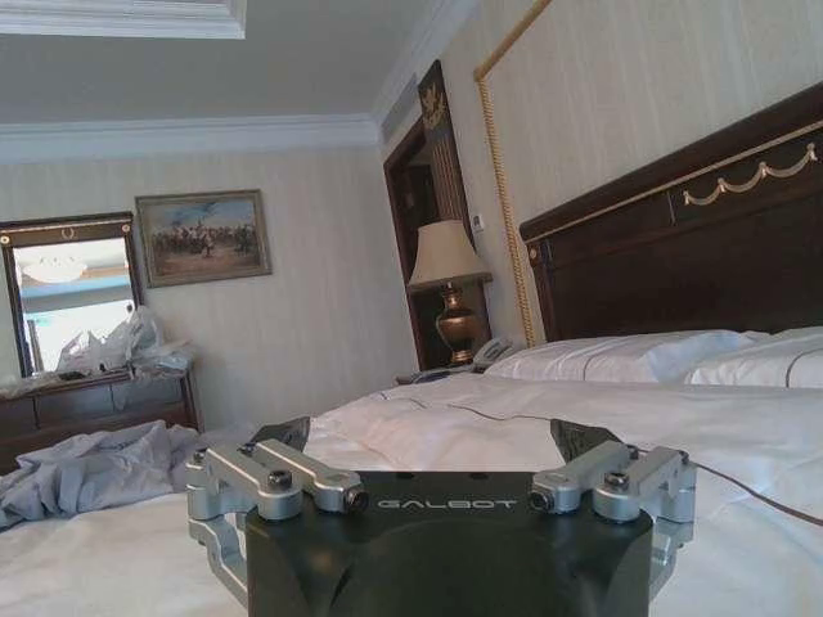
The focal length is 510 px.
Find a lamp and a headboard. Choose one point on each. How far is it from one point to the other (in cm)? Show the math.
Lamp: pixel (446, 264), depth ≈ 241.4 cm
Headboard: pixel (704, 238), depth ≈ 138.6 cm
Gap across the image ≈ 63.1 cm
Depth gap = 241.4 − 138.6 = 102.8 cm
Total distance = √(gap across the image² + depth gap²) = √(63.1² + 102.8²) = 120.6 cm
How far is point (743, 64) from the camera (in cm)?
125.9
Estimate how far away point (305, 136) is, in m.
3.74
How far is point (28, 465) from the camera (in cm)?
105.5
